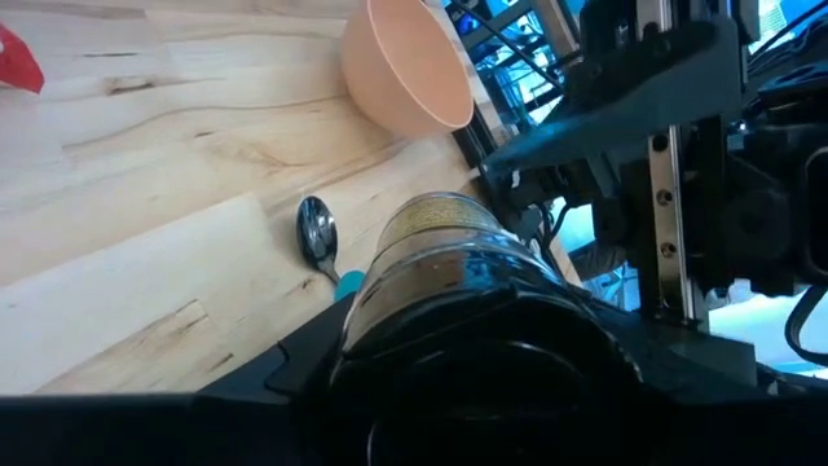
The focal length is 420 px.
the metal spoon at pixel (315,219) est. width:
27 millimetres
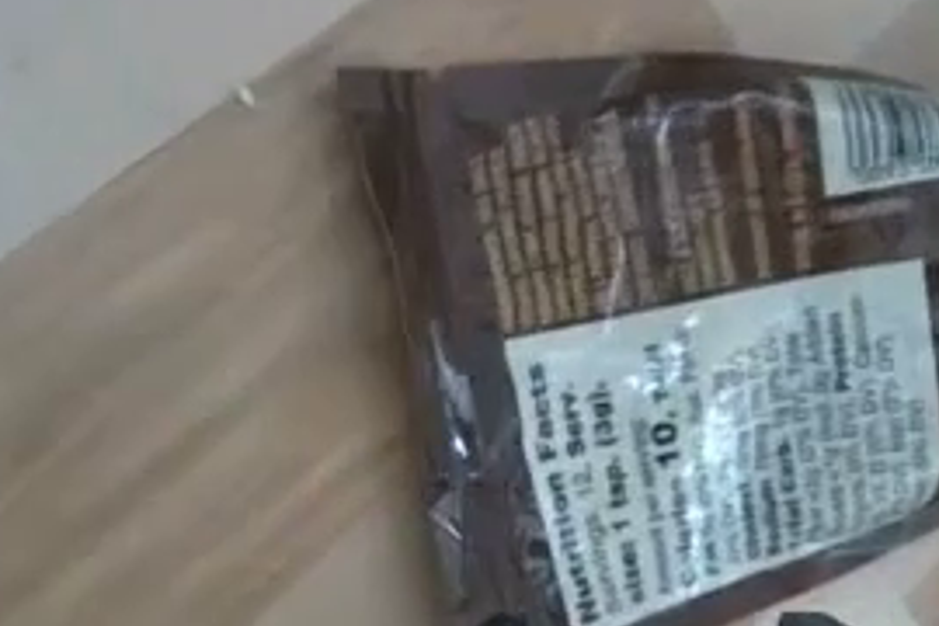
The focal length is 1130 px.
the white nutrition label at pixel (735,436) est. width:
40 millimetres
